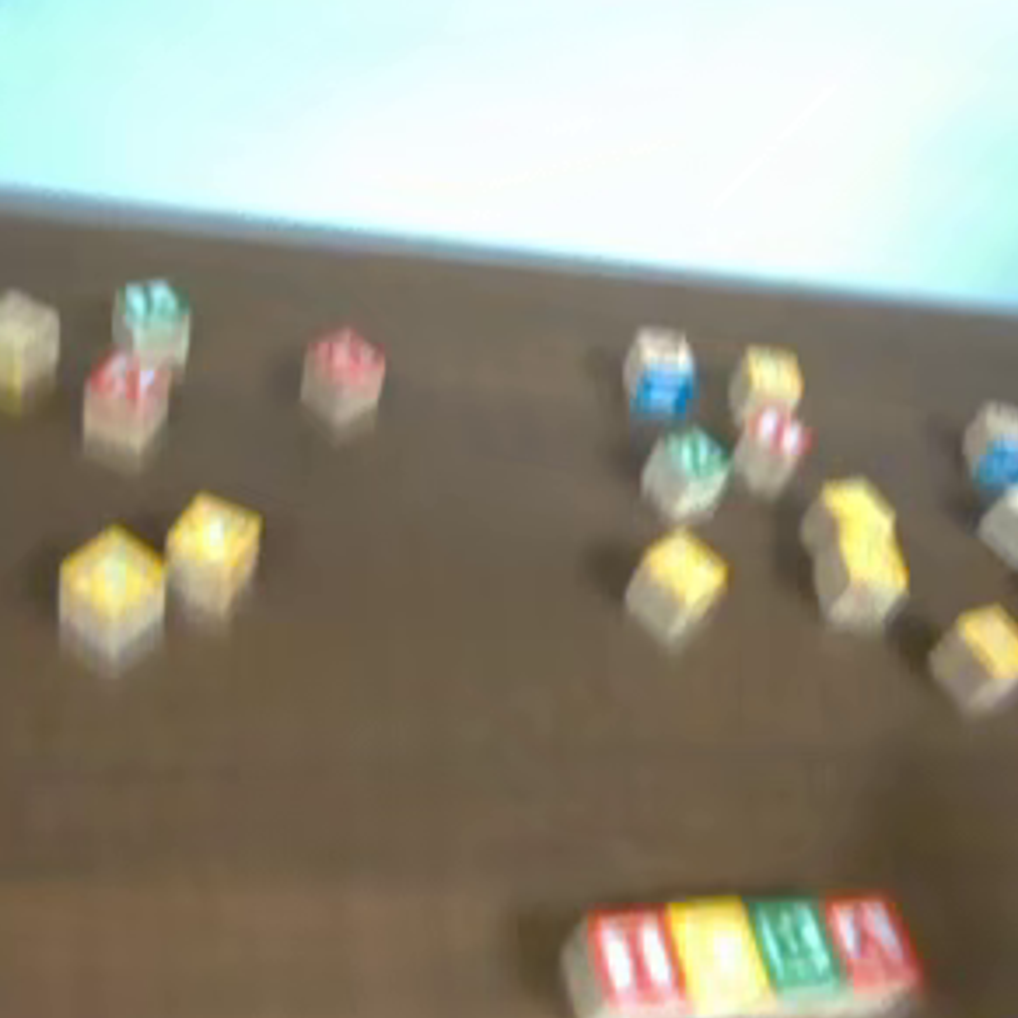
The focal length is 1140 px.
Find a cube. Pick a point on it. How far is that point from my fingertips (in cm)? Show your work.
Where the fingertips would meet: pixel (454, 816), depth ≈ 9.5 cm
Cube: pixel (988, 655), depth ≈ 53.8 cm
Forward = object depth - fingertip depth = 53.8 - 9.5 = 44.3 cm
Right of the fingertips ≈ 24.9 cm
Down from the fingertips ≈ 8.1 cm
Distance = √(forward² + right² + down²) = √(44.3² + 24.9² + 8.1²) = 51.5 cm
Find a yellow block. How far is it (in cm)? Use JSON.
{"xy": [715, 939], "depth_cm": 40.0}
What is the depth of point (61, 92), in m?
0.65
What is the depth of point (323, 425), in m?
0.58
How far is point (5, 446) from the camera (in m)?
0.52
